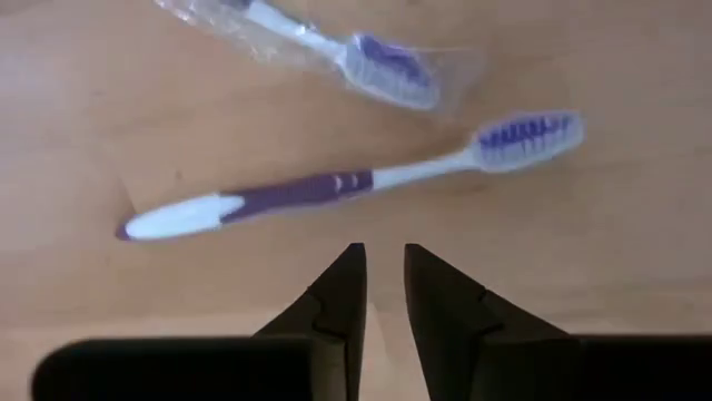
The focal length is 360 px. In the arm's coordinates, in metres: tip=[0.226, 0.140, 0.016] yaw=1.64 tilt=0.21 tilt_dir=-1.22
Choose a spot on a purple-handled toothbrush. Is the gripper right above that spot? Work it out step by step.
Purple-handled toothbrush: pixel (333, 191)
Going straight down, the gripper lands at: (397, 218)
Gap right in the picture ≈ -0.024 m
Gap up in the picture ≈ 0.010 m
Picture right, in the arm's axes = (cos(yaw), sin(yaw)) = (cos(1.64), sin(1.64)) = (-0.069, 0.998)
Picture up, in the arm's axes = (-sin(yaw), cos(yaw)) = (-0.998, -0.069)
Move = gap right × picture right + gap up × picture up = -0.024 × (-0.069, 0.998) + 0.010 × (-0.998, -0.069) = (-0.008, -0.025) m
Target = tip + move = (0.226, 0.140) + (-0.008, -0.025) = (0.218, 0.115) m
Distance to move = √((-0.008)² + (-0.025)²) = 0.026 m
Lined up (within 0.02 m)? 0.026 ≥ 0.02, so no
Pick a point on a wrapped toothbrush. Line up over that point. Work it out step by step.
Wrapped toothbrush: pixel (333, 45)
Going straight down, the gripper lands at: (397, 218)
Gap right in the picture ≈ -0.024 m
Gap up in the picture ≈ 0.059 m
Picture right, in the arm's axes = (cos(yaw), sin(yaw)) = (cos(1.64), sin(1.64)) = (-0.069, 0.998)
Picture up, in the arm's axes = (-sin(yaw), cos(yaw)) = (-0.998, -0.069)
Move = gap right × picture right + gap up × picture up = -0.024 × (-0.069, 0.998) + 0.059 × (-0.998, -0.069) = (-0.057, -0.028) m
Target = tip + move = (0.226, 0.140) + (-0.057, -0.028) = (0.169, 0.112) m
Distance to move = √((-0.057)² + (-0.028)²) = 0.064 m
Already lined up (within 0.02 m)? 0.064 ≥ 0.02, so no
